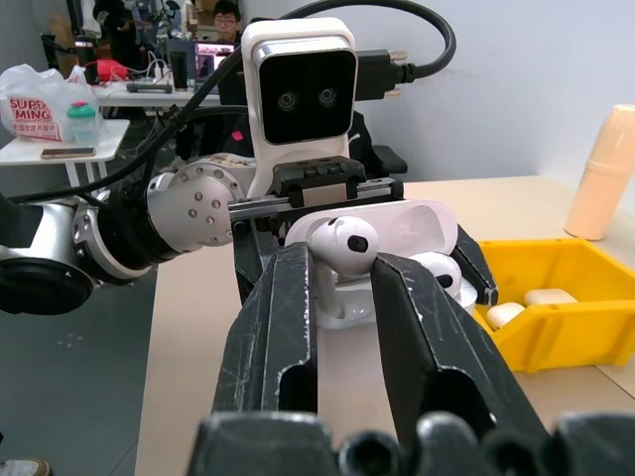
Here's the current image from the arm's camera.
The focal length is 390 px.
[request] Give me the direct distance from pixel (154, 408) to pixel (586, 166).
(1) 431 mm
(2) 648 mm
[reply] (2) 648 mm
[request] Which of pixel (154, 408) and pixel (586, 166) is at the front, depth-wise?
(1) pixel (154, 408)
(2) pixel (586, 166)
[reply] (1) pixel (154, 408)
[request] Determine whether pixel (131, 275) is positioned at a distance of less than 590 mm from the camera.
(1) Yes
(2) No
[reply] (1) Yes
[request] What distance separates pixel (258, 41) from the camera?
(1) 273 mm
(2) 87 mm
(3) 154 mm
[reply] (3) 154 mm
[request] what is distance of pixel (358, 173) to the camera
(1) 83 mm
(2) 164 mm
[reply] (2) 164 mm
